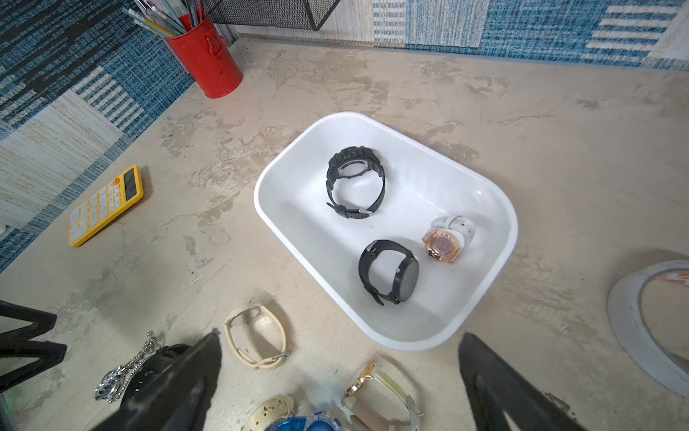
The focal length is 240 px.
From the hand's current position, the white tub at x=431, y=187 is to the right.
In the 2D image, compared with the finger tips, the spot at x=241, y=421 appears lower.
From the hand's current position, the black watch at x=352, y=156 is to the right.
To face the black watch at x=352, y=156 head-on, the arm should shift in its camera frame up.
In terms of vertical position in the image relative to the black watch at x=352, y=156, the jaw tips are further down.
